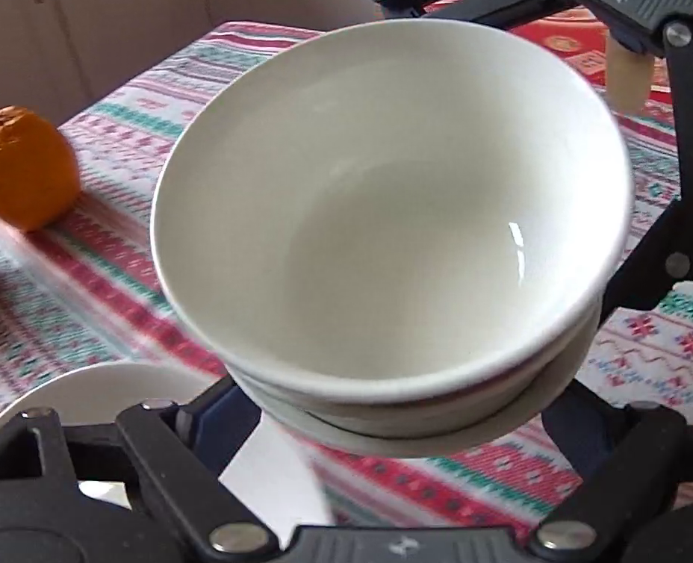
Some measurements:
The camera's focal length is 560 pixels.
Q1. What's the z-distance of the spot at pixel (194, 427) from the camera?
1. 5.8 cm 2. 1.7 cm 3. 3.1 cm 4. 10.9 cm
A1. 4

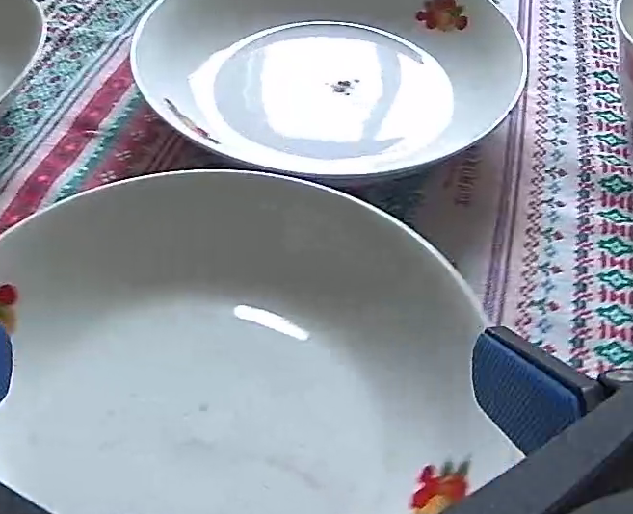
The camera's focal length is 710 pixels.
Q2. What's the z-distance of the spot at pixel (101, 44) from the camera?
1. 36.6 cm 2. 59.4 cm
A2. 1

